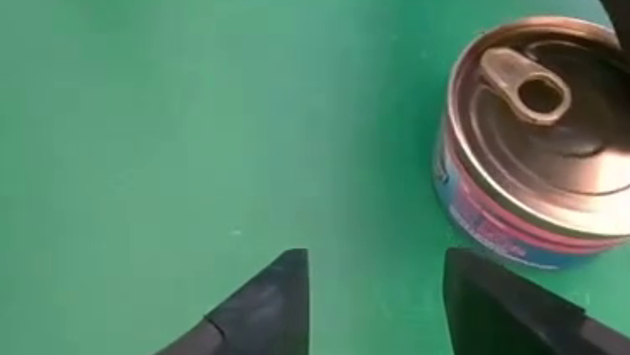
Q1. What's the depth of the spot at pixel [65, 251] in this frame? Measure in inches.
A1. About 7.6 inches

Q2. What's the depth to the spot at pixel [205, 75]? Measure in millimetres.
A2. About 232 millimetres

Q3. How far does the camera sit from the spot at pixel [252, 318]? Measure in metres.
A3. About 0.075 metres

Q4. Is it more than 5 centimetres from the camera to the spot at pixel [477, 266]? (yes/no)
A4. Yes

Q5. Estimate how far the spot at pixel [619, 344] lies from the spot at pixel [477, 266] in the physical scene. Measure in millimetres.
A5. About 31 millimetres

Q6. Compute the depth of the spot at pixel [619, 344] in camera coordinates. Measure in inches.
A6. About 2.6 inches

